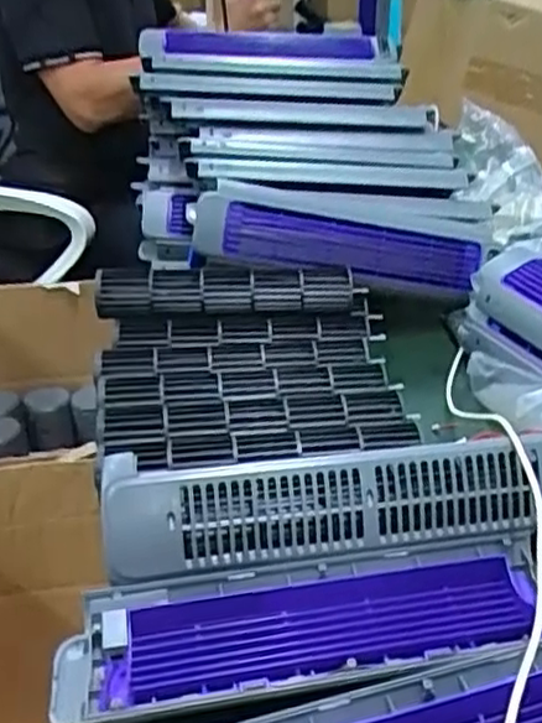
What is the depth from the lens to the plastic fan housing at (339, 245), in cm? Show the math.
Edge pixels: (193, 221), (482, 264)
Actual size across the view ≈ 27.4 cm
Apparent size = √((482 − 193)² + (264 − 221)²) = 292 px
Focal length ≈ 780 px
Distance from the camera = focal length × actual size ÷ apparent size = 780 × 27.4 ÷ 292 = 73.2 cm
